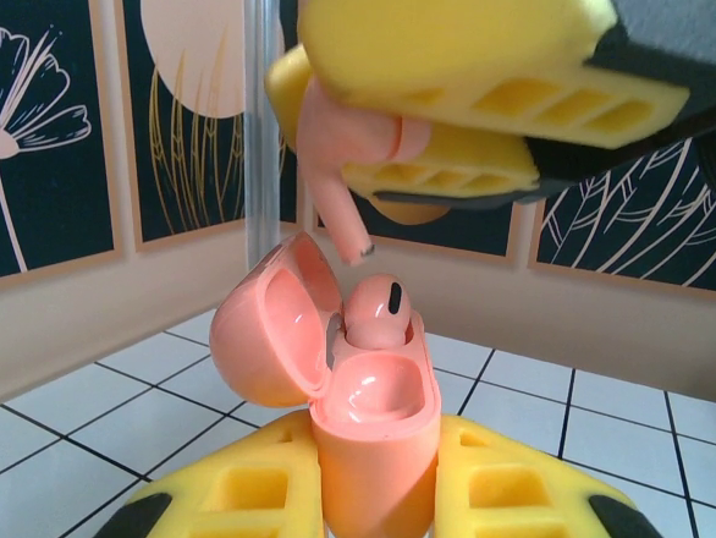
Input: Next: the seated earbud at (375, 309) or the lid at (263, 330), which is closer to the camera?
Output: lid
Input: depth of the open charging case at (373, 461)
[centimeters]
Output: 7
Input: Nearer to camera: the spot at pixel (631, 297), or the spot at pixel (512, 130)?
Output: spot at pixel (512, 130)
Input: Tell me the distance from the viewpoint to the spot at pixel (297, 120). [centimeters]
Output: 8
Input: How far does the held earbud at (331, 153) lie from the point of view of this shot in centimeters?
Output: 8
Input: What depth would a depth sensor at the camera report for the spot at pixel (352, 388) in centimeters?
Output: 8
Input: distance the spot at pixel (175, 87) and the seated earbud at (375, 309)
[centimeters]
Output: 65
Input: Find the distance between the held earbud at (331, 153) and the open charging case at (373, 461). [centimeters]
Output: 5
